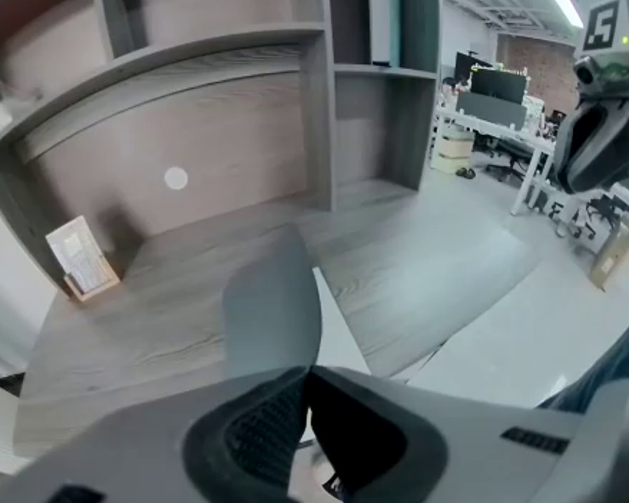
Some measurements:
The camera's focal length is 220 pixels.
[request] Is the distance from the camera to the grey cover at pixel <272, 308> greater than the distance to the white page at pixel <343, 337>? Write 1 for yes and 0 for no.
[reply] 1
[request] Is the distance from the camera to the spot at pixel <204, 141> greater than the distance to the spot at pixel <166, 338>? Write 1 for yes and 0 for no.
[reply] 1
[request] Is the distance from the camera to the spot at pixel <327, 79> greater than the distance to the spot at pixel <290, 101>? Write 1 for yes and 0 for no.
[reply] 0
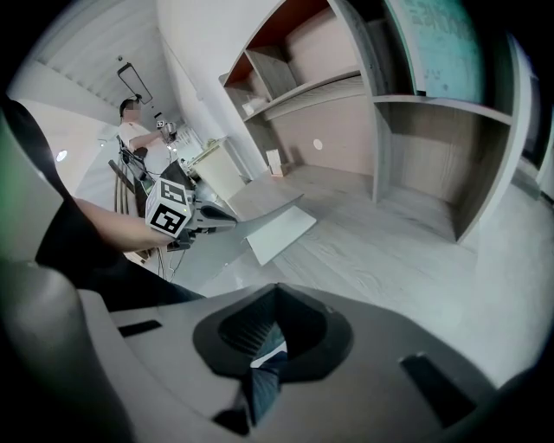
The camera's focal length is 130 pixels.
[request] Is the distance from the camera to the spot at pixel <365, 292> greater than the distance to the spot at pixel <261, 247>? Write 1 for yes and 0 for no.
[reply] 0
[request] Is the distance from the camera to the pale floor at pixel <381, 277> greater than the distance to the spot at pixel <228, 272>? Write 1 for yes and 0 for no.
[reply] 0
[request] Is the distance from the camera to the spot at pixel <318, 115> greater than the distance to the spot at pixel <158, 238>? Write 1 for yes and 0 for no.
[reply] 1
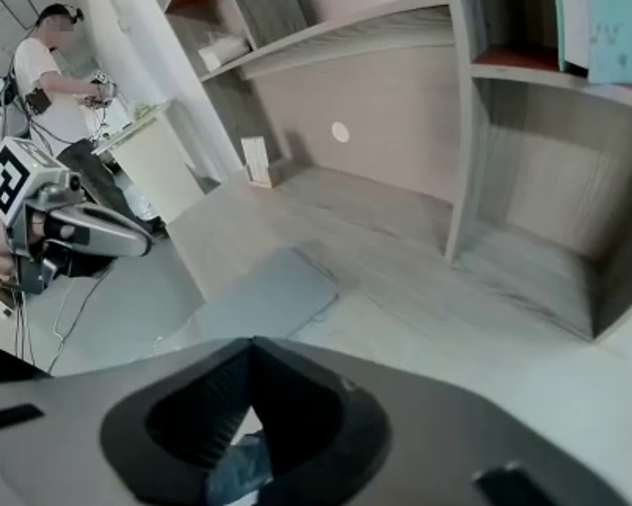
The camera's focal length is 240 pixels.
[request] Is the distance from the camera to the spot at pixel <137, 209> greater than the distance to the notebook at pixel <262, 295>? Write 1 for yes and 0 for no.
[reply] 1
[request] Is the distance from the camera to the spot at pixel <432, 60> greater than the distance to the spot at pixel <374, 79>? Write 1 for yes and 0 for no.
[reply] 0
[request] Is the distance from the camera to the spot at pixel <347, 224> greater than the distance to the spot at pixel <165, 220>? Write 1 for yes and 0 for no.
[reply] 0
